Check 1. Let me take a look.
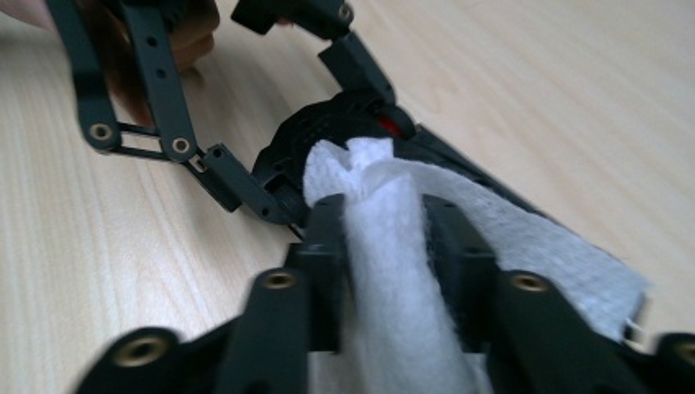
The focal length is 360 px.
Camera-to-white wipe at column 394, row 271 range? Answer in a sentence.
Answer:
The camera is 7.8 centimeters from the white wipe at column 394, row 271.
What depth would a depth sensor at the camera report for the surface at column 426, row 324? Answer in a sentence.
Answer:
It's 7.1 centimeters away.
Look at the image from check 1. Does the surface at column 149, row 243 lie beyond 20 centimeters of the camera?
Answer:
No
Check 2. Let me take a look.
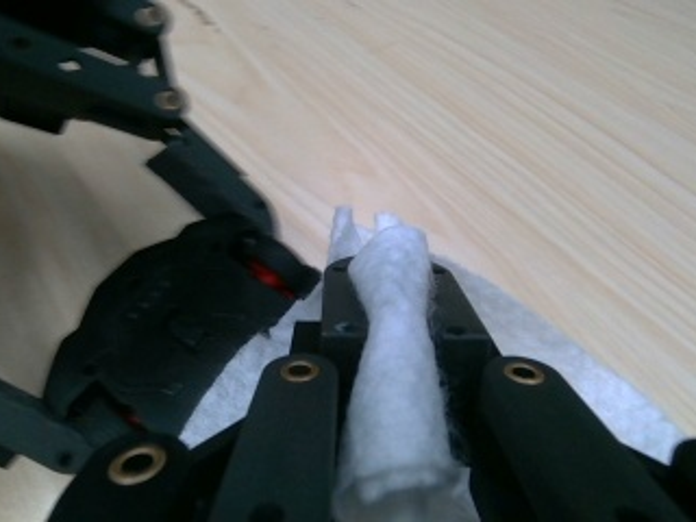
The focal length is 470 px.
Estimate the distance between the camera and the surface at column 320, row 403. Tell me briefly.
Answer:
Close to 6.2 centimeters.
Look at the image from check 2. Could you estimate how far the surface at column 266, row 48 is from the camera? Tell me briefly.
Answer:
24.6 centimeters or so.
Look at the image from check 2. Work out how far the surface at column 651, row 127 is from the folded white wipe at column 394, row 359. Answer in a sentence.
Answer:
It's about 23.2 centimeters.
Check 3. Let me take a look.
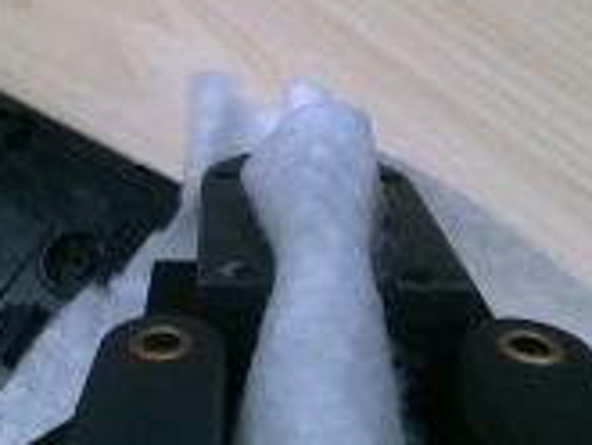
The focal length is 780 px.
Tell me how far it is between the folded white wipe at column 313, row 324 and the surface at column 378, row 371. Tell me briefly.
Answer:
Roughly 0.7 centimeters in a straight line.
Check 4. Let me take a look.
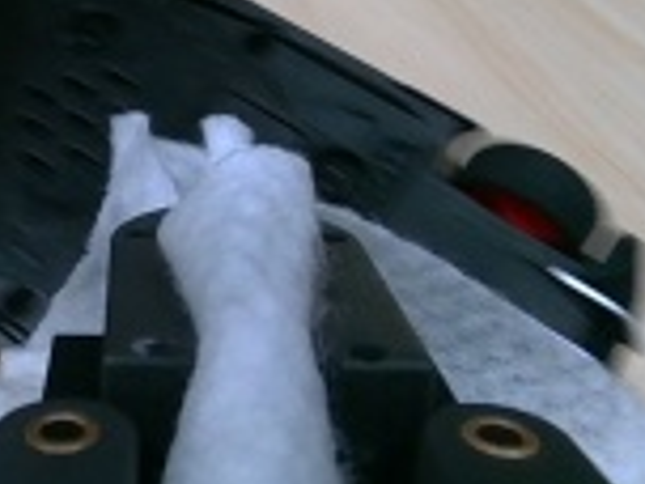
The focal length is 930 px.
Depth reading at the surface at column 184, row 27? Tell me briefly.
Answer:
Approximately 14.2 centimeters.
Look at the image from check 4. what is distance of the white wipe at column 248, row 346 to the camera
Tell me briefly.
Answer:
Somewhere near 7.8 centimeters.
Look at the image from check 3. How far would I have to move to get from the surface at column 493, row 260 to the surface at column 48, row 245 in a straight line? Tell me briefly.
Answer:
Close to 7.0 centimeters.
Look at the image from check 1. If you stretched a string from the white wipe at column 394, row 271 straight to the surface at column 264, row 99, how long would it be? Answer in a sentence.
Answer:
They're about 15.4 centimeters apart.
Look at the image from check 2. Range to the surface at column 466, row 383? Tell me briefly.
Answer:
Maybe 7.5 centimeters.
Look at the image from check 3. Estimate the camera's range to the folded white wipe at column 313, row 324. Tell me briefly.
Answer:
Maybe 7.6 centimeters.
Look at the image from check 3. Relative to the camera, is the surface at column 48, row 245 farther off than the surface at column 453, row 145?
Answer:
No
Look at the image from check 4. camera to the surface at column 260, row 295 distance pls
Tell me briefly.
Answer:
Somewhere near 8.3 centimeters.
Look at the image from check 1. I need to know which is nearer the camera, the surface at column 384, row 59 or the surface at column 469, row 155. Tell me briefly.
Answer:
Looks like the surface at column 469, row 155.
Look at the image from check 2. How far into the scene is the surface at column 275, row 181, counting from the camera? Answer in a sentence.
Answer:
It's roughly 19.2 centimeters from the lens.
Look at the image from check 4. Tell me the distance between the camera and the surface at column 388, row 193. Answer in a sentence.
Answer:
Its depth is about 12.3 centimeters.
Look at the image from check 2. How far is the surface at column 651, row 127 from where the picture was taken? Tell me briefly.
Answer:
Looks like 23.7 centimeters.
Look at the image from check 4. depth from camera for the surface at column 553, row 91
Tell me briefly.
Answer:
Roughly 19.6 centimeters.
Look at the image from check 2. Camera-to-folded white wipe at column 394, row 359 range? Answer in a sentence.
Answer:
I'd say 7.4 centimeters.
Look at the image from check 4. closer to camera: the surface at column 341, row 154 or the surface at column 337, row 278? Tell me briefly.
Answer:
Looks like the surface at column 337, row 278.
